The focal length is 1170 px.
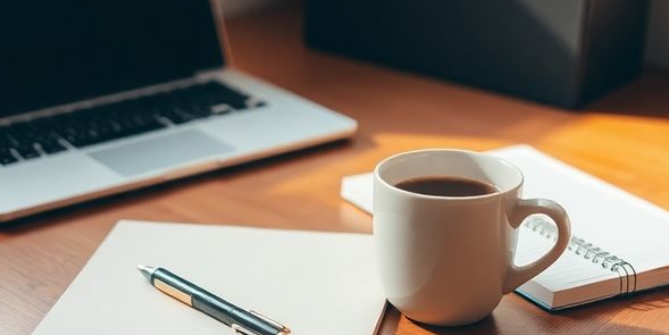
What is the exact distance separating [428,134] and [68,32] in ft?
1.17

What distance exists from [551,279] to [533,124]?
37 cm

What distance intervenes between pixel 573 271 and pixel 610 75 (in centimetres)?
47

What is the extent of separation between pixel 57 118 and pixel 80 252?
0.23 meters

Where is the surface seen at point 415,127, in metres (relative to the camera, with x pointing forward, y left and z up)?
(1.13, -0.08, 0.04)

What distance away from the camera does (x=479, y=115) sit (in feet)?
3.83

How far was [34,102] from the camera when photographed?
1.08 m

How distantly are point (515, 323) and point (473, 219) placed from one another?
0.35ft

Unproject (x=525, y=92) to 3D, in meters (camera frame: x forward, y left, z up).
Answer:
(1.21, -0.20, 0.08)

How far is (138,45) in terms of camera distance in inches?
45.3

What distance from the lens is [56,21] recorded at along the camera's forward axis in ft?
3.61

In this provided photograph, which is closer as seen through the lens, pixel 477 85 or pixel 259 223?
pixel 259 223

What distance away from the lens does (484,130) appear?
1131 mm

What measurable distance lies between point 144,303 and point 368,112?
1.48 ft

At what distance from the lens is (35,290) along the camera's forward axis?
2.64ft

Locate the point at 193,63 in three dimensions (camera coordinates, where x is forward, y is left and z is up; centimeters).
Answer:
(119, 14, 11)

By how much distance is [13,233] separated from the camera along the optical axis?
888mm

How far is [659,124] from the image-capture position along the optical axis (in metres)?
1.17

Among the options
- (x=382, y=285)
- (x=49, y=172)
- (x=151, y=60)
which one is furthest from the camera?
(x=151, y=60)

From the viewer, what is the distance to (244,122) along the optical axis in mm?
1078

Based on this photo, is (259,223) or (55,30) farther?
(55,30)

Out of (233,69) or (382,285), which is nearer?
(382,285)

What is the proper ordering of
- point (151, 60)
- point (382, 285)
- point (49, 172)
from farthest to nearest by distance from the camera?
point (151, 60) > point (49, 172) > point (382, 285)
